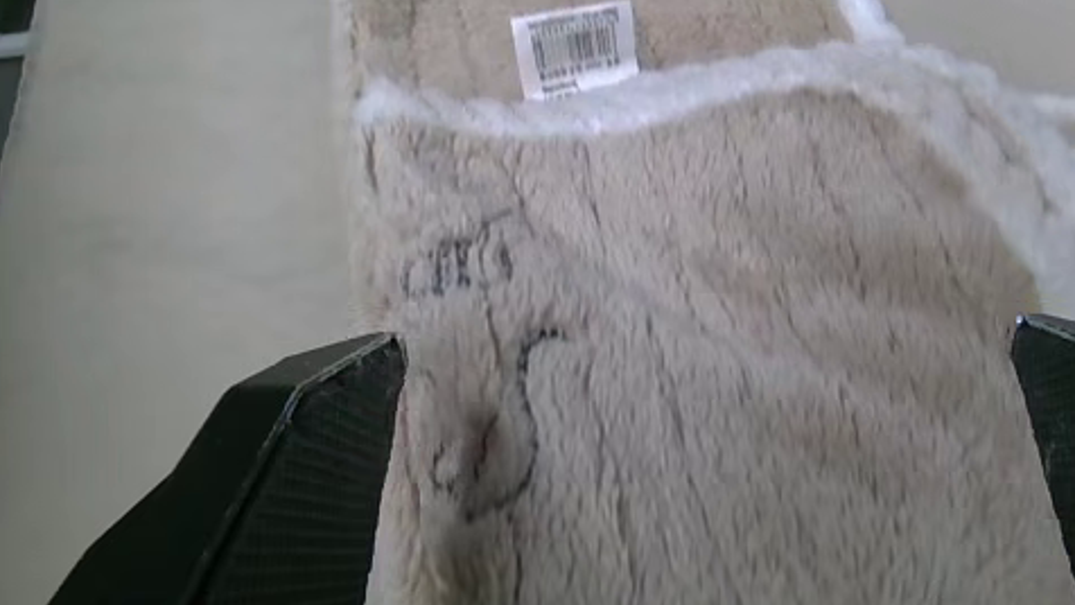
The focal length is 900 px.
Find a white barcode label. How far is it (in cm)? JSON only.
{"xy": [574, 48], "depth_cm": 16.2}
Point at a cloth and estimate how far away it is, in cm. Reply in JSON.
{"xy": [685, 551], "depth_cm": 10.3}
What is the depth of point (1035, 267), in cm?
12.5
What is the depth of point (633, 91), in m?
0.160
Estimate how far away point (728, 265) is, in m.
0.129
